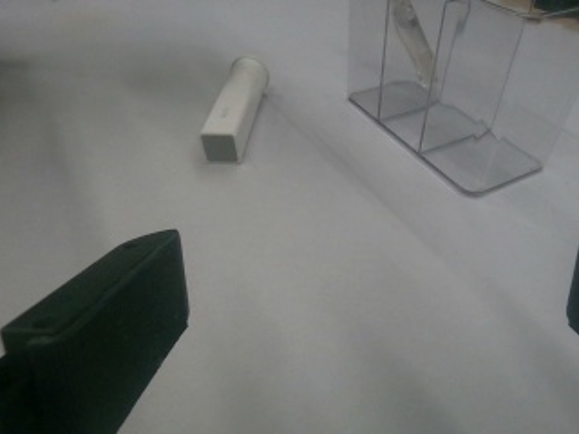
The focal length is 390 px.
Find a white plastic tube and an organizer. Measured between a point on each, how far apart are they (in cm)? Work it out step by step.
White plastic tube: at (228, 122), depth ~ 20.9 cm
Organizer: at (469, 67), depth ~ 16.8 cm
Gap in the image plane ~ 11.5 cm
Depth gap = 20.9 - 16.8 = 4.1 cm
Total distance = sqrt(gap in the image plane**2 + depth gap**2) = sqrt(11.5**2 + 4.1**2) = 12.2 cm
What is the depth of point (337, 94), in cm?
27.9
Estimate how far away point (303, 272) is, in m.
0.16
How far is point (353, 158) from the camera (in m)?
0.22
